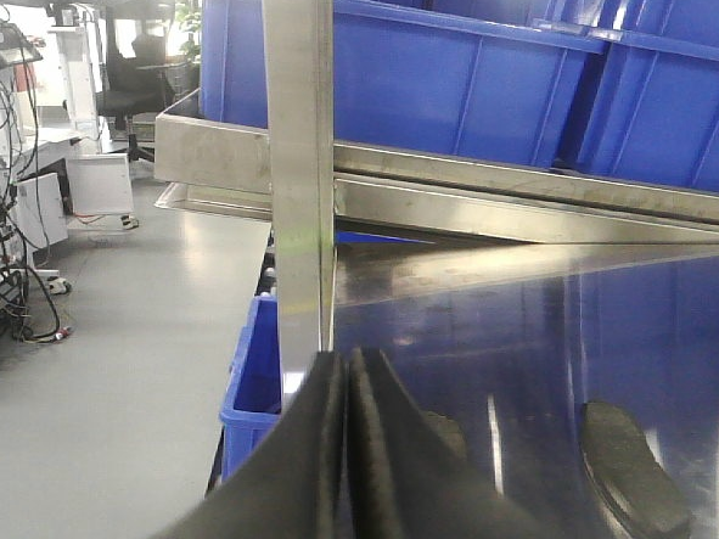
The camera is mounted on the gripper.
1. how far apart the spot at pixel <658, 60> and the steel upright post located at <299, 157>
Tell me briefly.
~16.2 in
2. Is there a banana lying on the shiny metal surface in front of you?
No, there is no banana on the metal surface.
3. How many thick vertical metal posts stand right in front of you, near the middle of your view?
One
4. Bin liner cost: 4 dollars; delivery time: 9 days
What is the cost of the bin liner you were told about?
4 dollars
5. Need the closer of the spot at pixel <544, 164> and the spot at pixel <185, 425> to the camera. Tell me briefly.
The spot at pixel <544, 164>, I think.
6. From where this photo was taken, how far away is the shiny steel tabletop located at <518, 329>? Tell me briefly.
Roughly 19.1 in from the viewpoint.
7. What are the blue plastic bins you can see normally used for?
Holding and storing items
8. Depth reading at the steel upright post located at <299, 157>? Answer in a sentence.
Its depth is about 23.5 in.
